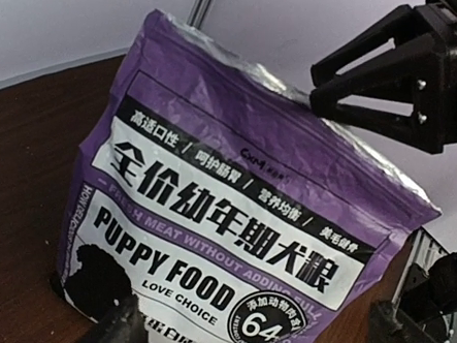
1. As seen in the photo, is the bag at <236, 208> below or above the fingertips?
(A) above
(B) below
A
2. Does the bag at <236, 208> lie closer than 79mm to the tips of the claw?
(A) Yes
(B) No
B
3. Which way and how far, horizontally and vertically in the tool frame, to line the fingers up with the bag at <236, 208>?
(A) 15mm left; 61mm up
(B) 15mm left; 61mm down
B
